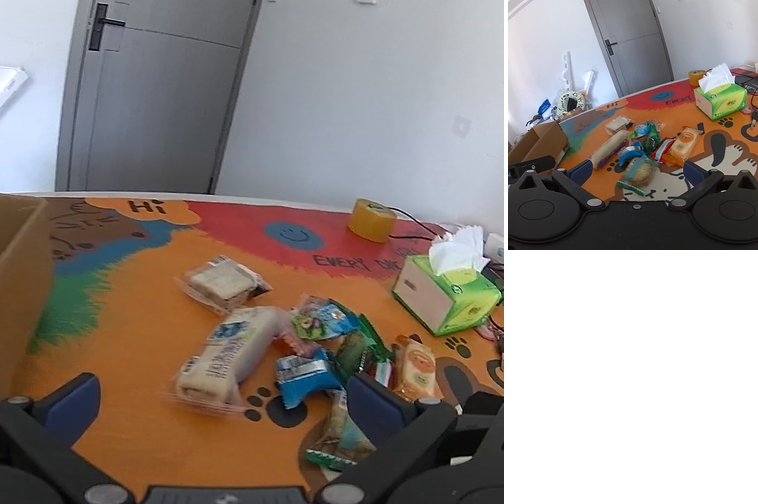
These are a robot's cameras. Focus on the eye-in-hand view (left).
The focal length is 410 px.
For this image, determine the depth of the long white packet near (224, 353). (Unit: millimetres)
The long white packet near (224, 353) sits about 289 millimetres away.
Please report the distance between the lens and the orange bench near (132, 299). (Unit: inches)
Approximately 14.7 inches.
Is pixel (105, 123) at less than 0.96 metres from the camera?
Nope.
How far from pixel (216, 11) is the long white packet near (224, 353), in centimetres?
I get 195.1 centimetres.
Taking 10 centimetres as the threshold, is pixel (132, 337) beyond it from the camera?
Yep.
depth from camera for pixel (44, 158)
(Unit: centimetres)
Depth: 174.2 centimetres.
